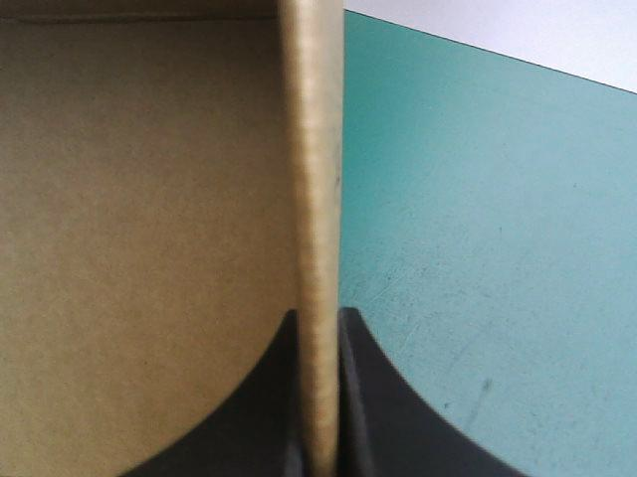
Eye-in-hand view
Which has the larger distance to the camera, point (x=484, y=252) or point (x=398, y=462)? Answer: Point (x=484, y=252).
distance camera point (x=489, y=449) Answer: About 15.2 inches.
What's the z-distance of point (x=592, y=226) from the camera? Answer: About 18.2 inches.
What is the Euclidean distance between point (x=398, y=462) and point (x=484, y=252)? Answer: About 16.8 inches.
What's the camera depth reading for point (x=454, y=294)? Answer: About 17.6 inches.
